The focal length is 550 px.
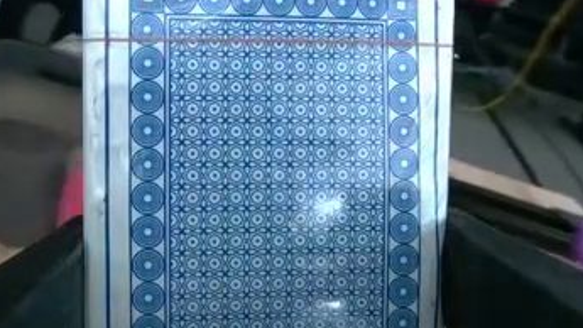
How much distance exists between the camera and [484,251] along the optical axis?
0.296ft

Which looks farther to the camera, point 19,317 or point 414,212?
point 414,212

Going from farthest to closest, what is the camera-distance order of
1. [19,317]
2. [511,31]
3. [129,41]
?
[511,31] → [129,41] → [19,317]

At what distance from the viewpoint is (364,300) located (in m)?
0.101

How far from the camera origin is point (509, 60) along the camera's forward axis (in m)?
4.255

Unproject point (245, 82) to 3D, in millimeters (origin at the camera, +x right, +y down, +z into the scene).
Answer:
(-8, -14, 96)

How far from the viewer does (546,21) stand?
4.121 meters

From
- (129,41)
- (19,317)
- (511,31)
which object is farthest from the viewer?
(511,31)

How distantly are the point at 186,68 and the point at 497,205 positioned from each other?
64.0cm

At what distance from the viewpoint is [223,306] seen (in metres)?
0.095

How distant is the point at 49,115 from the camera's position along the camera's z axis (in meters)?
0.510

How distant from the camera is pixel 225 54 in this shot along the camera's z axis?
0.311 feet

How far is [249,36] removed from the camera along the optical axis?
0.096 meters

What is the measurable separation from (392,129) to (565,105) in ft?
15.427

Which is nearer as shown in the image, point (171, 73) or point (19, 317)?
point (19, 317)

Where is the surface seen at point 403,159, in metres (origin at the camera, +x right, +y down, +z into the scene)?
(0.020, -0.001, 0.103)

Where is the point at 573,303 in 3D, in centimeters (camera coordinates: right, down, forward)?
(3.4, 1.7, 7.3)

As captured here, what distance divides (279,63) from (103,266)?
0.046 m

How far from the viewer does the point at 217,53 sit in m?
0.094

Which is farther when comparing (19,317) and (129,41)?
(129,41)

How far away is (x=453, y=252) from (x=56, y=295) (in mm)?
65

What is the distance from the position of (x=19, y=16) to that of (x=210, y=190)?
0.600m
